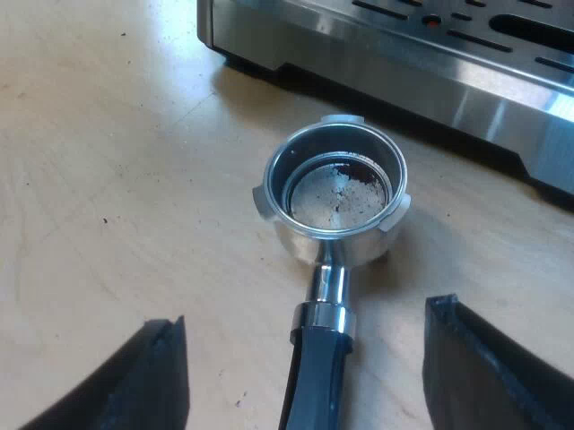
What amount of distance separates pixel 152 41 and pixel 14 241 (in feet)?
0.641

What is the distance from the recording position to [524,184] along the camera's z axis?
29.7cm

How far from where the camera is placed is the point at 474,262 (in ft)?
0.885

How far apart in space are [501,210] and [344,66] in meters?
0.119

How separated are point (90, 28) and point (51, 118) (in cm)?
11.1

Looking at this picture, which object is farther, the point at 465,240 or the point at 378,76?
the point at 378,76

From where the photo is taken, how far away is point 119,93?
1.275ft

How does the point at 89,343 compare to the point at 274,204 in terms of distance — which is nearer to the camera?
the point at 274,204

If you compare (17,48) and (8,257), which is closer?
(8,257)

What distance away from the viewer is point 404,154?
32.1 cm

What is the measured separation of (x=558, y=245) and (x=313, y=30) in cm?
17.8

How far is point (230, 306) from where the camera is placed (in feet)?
0.883

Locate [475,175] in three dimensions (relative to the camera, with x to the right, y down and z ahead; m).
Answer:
(0.100, -0.028, 0.305)

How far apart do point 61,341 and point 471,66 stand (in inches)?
9.58

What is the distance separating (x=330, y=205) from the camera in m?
0.242

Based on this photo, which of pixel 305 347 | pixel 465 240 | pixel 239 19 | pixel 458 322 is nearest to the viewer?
pixel 458 322

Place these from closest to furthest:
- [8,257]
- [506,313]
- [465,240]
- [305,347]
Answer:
[305,347]
[506,313]
[465,240]
[8,257]

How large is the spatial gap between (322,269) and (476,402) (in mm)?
140

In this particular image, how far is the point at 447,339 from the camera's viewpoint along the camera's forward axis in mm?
107

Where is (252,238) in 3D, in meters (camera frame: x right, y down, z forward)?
(-0.023, 0.007, 0.294)

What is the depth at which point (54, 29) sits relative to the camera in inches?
17.87

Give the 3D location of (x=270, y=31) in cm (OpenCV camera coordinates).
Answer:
(-1.5, -12.0, 34.1)

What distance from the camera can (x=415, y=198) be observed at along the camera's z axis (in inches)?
11.78
